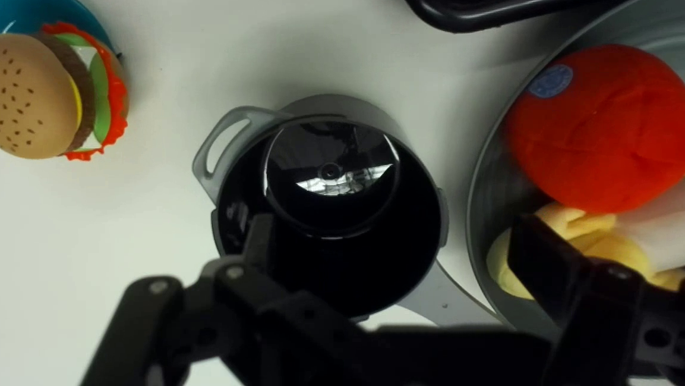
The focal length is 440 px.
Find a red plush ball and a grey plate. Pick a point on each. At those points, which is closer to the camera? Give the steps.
Red plush ball: pixel (596, 116), depth ~ 19.6 cm
Grey plate: pixel (644, 24), depth ~ 22.9 cm
Depths: 19.6 < 22.9
Closer: red plush ball
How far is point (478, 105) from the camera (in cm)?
26.7
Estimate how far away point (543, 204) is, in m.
0.279
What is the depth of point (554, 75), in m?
0.217
